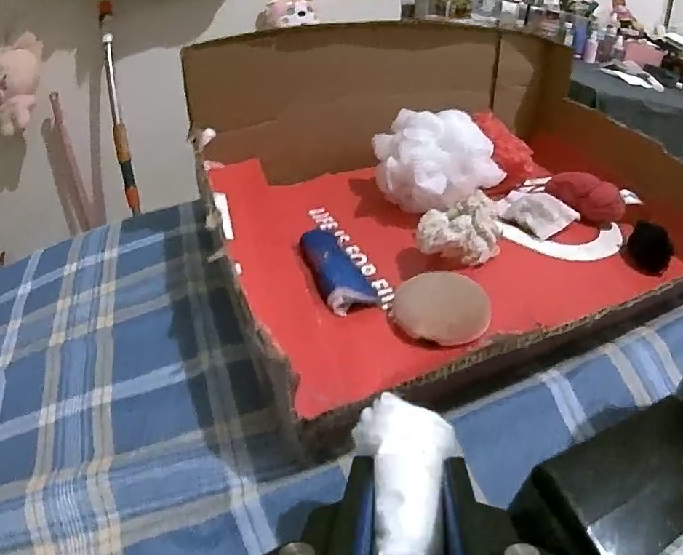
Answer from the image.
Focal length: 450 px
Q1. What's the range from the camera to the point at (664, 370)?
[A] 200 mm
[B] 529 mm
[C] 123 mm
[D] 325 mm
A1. [A] 200 mm

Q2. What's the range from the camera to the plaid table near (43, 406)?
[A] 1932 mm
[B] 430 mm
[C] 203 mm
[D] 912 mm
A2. [C] 203 mm

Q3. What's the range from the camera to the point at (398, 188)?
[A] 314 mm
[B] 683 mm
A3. [A] 314 mm

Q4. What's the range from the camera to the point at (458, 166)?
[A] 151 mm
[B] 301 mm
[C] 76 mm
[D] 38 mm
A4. [B] 301 mm

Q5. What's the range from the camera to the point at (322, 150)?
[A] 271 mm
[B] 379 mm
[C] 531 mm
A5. [B] 379 mm

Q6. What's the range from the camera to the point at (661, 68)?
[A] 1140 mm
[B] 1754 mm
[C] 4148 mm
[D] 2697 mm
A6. [A] 1140 mm

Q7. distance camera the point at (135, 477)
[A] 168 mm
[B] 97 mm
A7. [A] 168 mm

